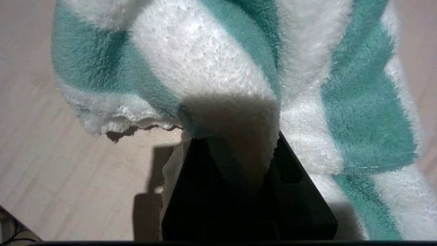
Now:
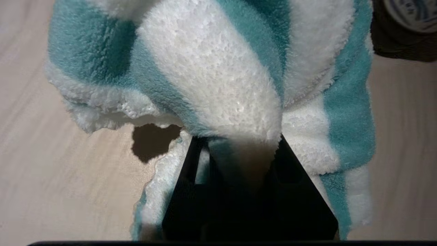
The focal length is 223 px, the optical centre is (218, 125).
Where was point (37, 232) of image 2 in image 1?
out of view
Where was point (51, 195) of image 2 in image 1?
out of view
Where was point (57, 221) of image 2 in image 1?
out of view
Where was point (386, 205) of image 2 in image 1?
out of view
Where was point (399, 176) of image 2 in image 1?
out of view
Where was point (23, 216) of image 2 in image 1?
out of view
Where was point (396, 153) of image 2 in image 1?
out of view
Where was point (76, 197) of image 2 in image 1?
out of view
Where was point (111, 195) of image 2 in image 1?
out of view
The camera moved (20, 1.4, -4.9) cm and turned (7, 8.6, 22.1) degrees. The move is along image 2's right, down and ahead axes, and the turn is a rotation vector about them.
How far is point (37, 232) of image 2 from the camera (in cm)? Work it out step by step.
Match in image 1: out of view, so can't triangulate
Estimated depth ≈ 17.4 cm
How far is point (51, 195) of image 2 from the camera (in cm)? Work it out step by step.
Match in image 1: out of view, so can't triangulate
Estimated depth ≈ 18.1 cm
